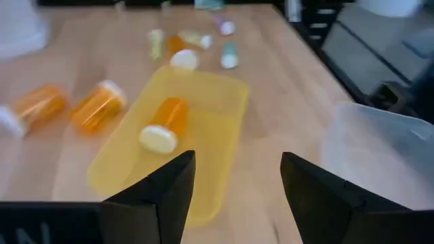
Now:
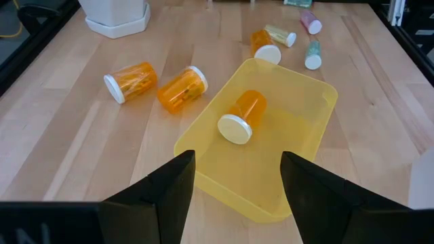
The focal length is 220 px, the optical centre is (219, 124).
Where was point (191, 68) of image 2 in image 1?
[106, 82]
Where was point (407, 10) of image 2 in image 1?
[303, 7]
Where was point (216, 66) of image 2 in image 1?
[134, 76]
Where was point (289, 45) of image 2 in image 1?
[205, 48]
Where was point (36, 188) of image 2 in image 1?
out of view
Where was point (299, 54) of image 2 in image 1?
[215, 56]
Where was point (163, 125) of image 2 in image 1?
[81, 149]
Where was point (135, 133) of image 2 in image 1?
[47, 165]
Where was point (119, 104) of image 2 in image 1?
[21, 135]
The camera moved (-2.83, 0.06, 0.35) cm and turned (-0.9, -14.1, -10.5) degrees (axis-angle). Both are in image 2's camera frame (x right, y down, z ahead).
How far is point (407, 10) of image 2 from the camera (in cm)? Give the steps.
Same point in image 1: (303, 7)
Lens distortion: small
Corrected for the turn = (303, 7) rotated by (0.9, 14.1, 10.5) degrees = (399, 10)
Parallax in x = 399 − 407 = -8 px, too small to triangulate
Estimated depth ≈ 57.8 cm
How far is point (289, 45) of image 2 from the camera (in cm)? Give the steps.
Same point in image 1: (205, 48)
Lens distortion: small
Corrected for the turn = (205, 48) rotated by (0.9, 14.1, 10.5) degrees = (274, 46)
Parallax in x = 274 − 289 = -15 px
Pixels from centre = 274 − 219 = 55 px
Depth = (focal length × move right − pixels from centre × move ahead) ÷ parallax = (220 × (-2.83) − 55 × 0.35) ÷ (-15) = (-622.6 − 19.25) ÷ (-15) = -641.85 ÷ (-15) = 42.8 cm
